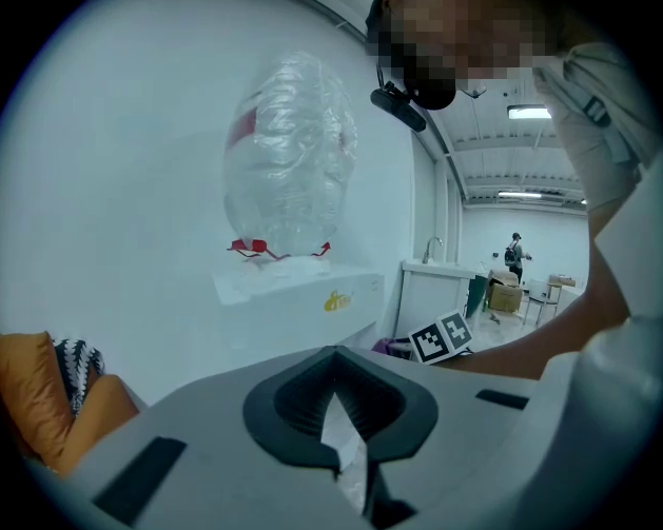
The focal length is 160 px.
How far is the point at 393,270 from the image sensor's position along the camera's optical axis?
113.9cm

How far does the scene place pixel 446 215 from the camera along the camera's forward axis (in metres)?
2.499

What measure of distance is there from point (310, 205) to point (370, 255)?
0.709m

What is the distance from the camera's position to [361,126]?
0.761m

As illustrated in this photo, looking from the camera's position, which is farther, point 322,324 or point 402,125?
point 402,125

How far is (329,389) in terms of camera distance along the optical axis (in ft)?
0.309

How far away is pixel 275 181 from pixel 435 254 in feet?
10.267

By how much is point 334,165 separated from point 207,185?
1.286 feet

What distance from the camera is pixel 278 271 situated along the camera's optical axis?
24.5cm

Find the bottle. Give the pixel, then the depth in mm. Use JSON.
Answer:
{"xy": [290, 154], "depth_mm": 207}

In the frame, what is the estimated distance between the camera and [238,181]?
0.211 meters

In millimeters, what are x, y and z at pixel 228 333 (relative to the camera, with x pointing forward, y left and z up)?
(138, 106, -70)

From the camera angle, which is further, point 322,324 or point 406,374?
point 322,324

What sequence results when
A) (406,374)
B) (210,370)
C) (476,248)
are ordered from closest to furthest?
(406,374), (210,370), (476,248)

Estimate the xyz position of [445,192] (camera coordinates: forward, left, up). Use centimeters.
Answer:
(243.2, -211.0, 135.9)

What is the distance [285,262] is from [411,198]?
1424 mm

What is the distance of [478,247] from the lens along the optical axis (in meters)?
3.589

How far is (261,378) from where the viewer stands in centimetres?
6.7
